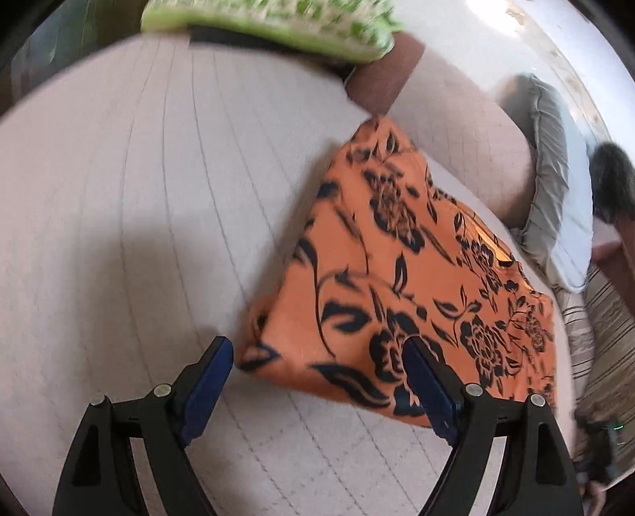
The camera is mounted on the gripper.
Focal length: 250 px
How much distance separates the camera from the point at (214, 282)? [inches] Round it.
Approximately 5 in.
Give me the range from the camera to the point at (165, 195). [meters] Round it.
Approximately 0.15 m.
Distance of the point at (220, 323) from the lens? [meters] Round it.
Approximately 0.13 m.
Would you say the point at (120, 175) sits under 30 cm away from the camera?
Yes.
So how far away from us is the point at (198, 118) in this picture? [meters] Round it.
Approximately 0.20 m.
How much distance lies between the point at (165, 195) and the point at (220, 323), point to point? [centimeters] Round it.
Approximately 10 cm.
